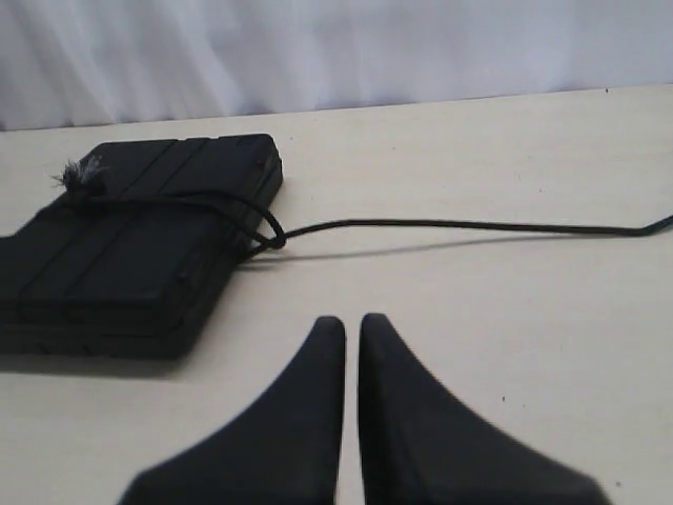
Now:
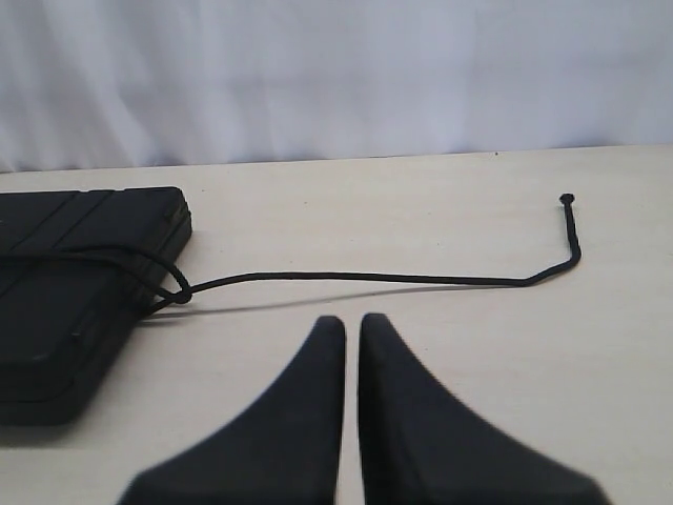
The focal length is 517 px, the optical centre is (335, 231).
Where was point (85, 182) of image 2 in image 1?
[181, 131]
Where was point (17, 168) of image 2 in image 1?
[117, 120]
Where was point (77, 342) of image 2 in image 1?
[185, 282]
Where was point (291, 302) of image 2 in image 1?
[384, 249]
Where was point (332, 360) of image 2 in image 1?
on the gripper
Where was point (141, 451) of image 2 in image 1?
[246, 386]
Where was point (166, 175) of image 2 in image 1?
[256, 123]
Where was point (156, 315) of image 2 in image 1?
[253, 259]
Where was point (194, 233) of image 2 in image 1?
[285, 179]
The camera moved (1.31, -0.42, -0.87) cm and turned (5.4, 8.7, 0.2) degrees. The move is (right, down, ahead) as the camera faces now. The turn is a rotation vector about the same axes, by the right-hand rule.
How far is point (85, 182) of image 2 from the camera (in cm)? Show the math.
Same point in image 1: (181, 131)
Lens distortion: small
Corrected for the turn = (181, 131) rotated by (-5.4, -8.7, -0.2) degrees = (93, 177)
Parallax in x = 93 − 85 = 8 px, too small to triangulate
Estimated depth ≈ 73.0 cm
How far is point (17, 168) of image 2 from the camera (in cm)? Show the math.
Same point in image 1: (117, 120)
Lens distortion: small
Corrected for the turn = (117, 120) rotated by (-5.4, -8.7, -0.2) degrees = (22, 164)
Parallax in x = 22 − 17 = 5 px, too small to triangulate
Estimated depth ≈ 78.8 cm
